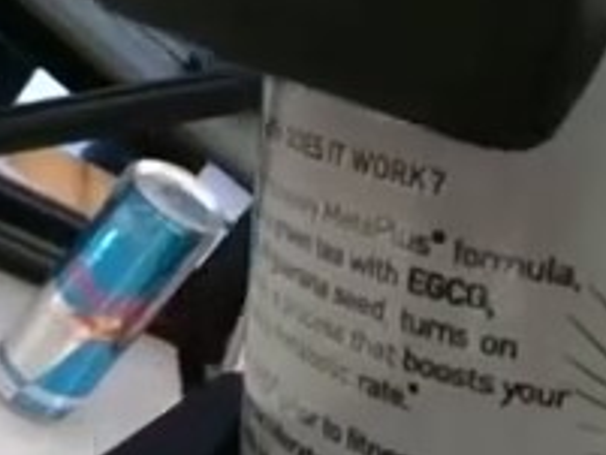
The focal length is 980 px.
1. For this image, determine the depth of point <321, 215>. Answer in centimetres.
7.3 centimetres
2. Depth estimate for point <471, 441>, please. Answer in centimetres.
6.8 centimetres
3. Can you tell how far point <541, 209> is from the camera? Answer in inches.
2.5 inches
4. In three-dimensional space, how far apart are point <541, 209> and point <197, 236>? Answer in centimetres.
40.7 centimetres
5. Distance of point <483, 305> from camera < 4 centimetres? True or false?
false
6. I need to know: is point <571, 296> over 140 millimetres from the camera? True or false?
false
